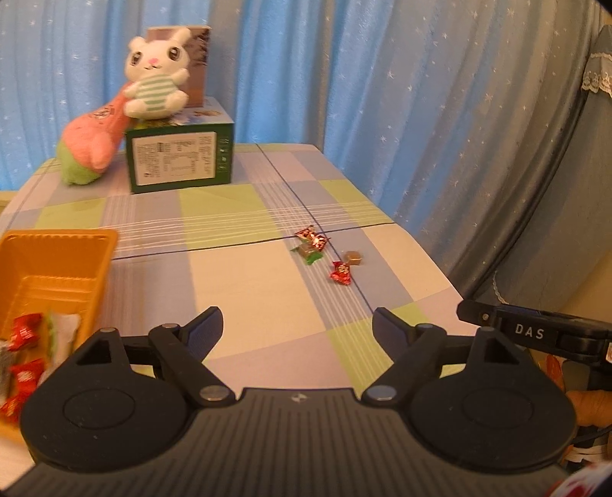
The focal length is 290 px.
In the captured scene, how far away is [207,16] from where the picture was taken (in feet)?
1.85

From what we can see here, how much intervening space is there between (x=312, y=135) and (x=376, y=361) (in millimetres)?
668

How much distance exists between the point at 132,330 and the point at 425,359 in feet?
1.03

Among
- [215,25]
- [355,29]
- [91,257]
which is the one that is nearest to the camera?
[91,257]

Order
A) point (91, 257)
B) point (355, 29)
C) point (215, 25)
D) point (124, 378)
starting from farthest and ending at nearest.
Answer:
point (355, 29) → point (215, 25) → point (91, 257) → point (124, 378)

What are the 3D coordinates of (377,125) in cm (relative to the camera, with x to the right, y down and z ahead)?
(24.8, -36.6, 82.4)

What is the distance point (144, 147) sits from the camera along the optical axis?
0.43 metres

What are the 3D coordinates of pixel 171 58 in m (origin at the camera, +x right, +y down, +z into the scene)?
(-0.225, -0.324, 0.393)

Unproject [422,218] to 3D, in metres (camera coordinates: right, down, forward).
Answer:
(0.524, -0.098, 1.121)

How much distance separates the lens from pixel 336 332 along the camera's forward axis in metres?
0.33

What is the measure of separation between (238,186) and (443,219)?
2.986ft

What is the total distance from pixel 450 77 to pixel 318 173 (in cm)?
59.7

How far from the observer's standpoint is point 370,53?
68.9cm

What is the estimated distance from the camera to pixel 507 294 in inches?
38.61

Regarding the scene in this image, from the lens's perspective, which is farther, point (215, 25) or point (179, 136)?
point (215, 25)

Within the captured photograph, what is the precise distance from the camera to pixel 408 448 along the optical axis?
0.134 feet

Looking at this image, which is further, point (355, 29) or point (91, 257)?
point (355, 29)

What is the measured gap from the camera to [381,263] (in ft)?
1.45

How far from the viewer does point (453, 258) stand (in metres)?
1.13

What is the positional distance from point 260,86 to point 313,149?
25.5cm

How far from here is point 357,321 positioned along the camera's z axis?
348 mm

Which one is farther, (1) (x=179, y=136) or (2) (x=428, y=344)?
(1) (x=179, y=136)

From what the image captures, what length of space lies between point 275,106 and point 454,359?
2.827 ft
